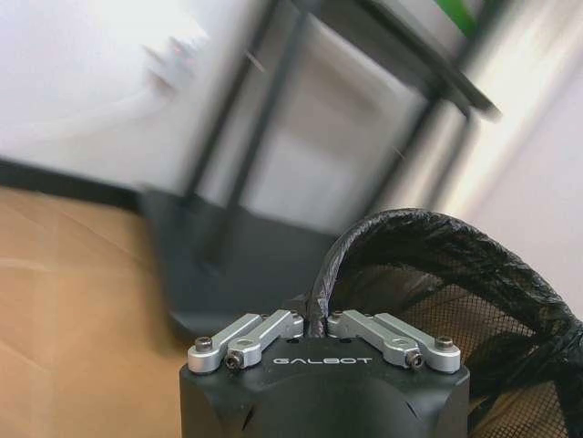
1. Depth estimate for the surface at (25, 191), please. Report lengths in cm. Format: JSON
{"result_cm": 71.4}
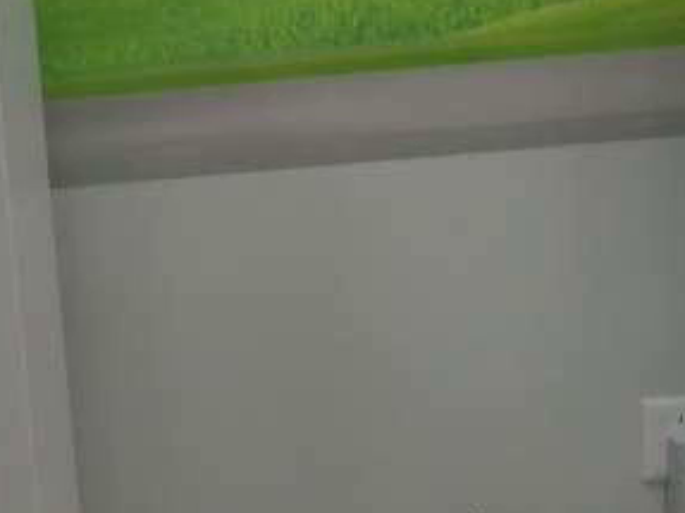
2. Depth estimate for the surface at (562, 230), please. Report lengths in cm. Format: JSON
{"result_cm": 96.8}
